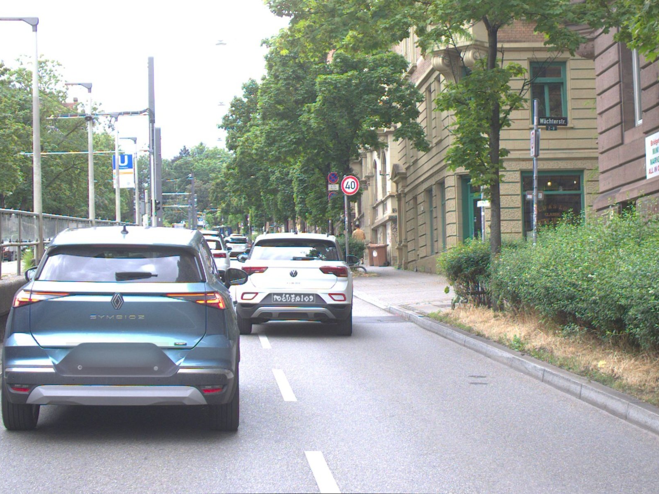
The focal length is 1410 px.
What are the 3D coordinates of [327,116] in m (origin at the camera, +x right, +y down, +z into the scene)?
(-0.05, -3.98, 43.23)

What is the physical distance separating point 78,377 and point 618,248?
7036 millimetres

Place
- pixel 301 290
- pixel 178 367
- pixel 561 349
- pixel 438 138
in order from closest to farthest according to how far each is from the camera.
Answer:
pixel 178 367 < pixel 561 349 < pixel 301 290 < pixel 438 138

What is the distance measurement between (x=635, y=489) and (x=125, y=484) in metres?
3.14

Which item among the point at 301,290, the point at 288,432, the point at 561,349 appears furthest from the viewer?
the point at 301,290

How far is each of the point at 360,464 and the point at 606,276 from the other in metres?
5.59

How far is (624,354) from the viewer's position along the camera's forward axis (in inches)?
586

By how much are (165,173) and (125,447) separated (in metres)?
52.7

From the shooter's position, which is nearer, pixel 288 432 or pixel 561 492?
pixel 561 492

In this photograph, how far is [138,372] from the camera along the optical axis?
9548 millimetres

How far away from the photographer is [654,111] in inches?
944

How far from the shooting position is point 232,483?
28.5 ft

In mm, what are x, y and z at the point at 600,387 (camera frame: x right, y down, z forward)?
(2519, 1298, 13144)

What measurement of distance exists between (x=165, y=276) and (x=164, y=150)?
53.0 metres

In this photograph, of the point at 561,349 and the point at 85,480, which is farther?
the point at 561,349

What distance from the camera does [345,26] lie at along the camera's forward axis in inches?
792

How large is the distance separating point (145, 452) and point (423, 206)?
42.8 meters

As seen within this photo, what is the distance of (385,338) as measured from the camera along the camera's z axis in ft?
69.7

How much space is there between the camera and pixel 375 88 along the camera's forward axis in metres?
44.3

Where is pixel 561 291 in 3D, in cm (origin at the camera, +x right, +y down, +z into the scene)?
(269, 52, 1642)

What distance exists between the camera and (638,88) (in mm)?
25321

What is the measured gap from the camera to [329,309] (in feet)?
66.6

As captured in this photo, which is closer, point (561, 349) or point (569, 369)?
point (569, 369)
